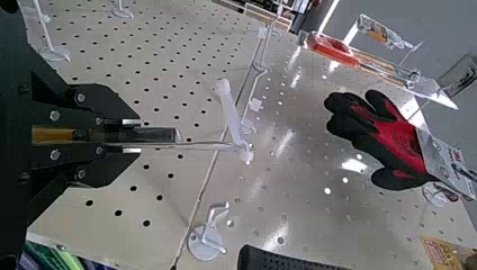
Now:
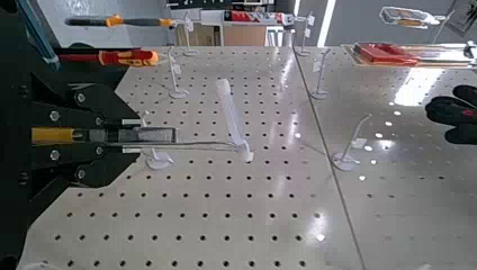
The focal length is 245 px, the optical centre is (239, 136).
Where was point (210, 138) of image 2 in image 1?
[124, 59]
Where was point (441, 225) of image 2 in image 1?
[297, 208]
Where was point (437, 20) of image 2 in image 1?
[403, 45]
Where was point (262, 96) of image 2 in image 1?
[205, 47]
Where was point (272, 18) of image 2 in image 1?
out of view
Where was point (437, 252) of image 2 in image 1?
[275, 227]
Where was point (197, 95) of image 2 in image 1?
[141, 22]
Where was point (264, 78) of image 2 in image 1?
[219, 35]
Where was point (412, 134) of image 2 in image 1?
[326, 131]
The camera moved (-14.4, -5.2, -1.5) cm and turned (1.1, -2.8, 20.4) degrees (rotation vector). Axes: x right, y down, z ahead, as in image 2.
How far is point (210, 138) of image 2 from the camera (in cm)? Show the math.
Match in image 1: (124, 59)
Lens distortion: small
With the camera's turn undone = (124, 59) rotated by (-1.1, 2.8, -20.4) degrees = (120, 107)
Parallax in x = 120 - 210 = -90 px
Pixels from centre = 120 - 239 = -119 px
Depth = (focal length * move right - pixels from centre * move ahead) / parallax = (245 * (-14.4) - (-119) * (-1.5)) / (-90) = (-3528 - 178.5) / (-90) = -3706.5 / (-90) = 41.2 cm
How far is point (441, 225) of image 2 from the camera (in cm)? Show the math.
Match in image 1: (297, 208)
Lens distortion: small
With the camera's turn undone = (297, 208) rotated by (-1.1, 2.8, -20.4) degrees = (333, 187)
Parallax in x = 333 - 441 = -108 px
Pixels from centre = 333 - 239 = 94 px
Depth = (focal length * move right - pixels from centre * move ahead) / parallax = (245 * (-14.4) - 94 * (-1.5)) / (-108) = (-3528 - (-141)) / (-108) = -3387 / (-108) = 31.4 cm
